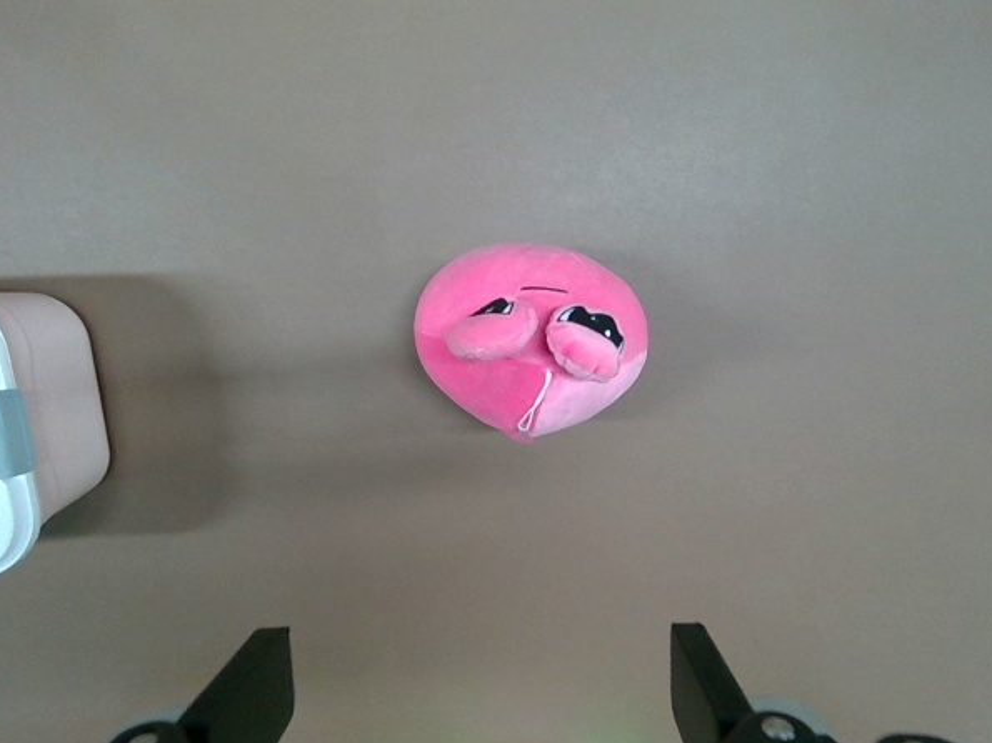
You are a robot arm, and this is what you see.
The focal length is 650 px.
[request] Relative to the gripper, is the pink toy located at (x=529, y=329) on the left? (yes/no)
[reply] no
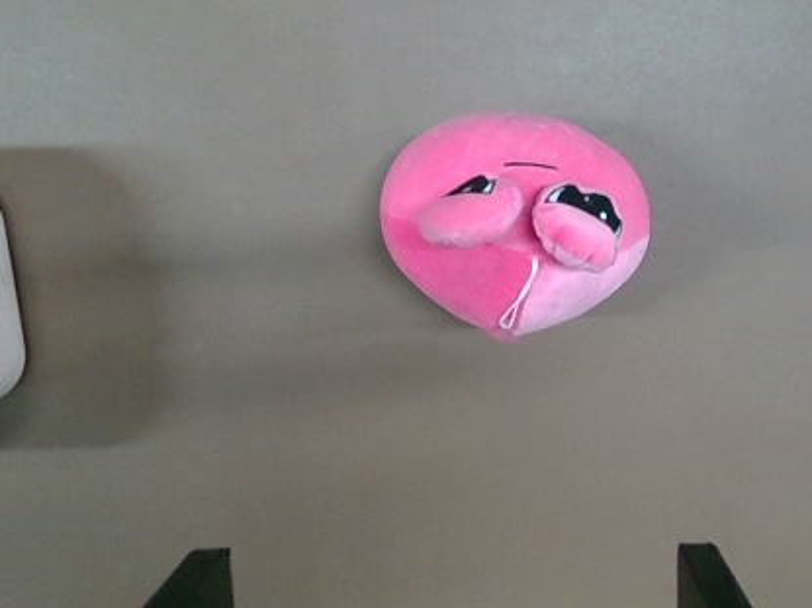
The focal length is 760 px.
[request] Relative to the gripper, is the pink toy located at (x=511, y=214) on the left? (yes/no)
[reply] no
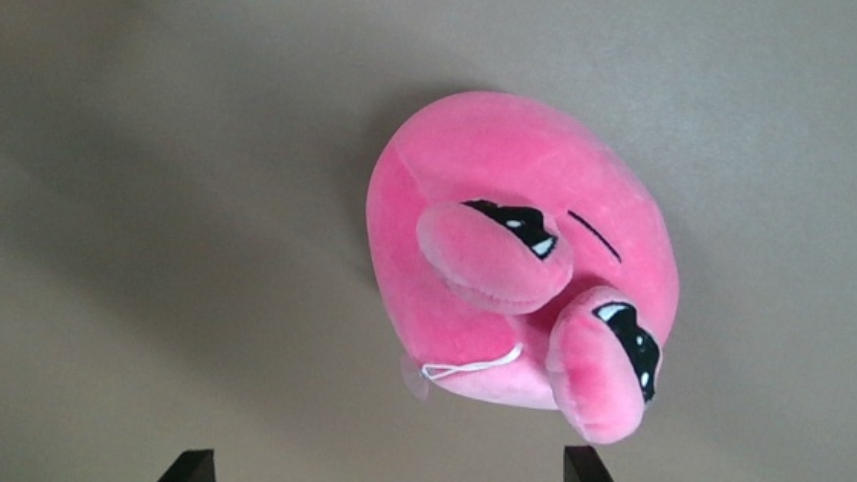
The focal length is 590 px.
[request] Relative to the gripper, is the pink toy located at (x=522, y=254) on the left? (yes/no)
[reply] no
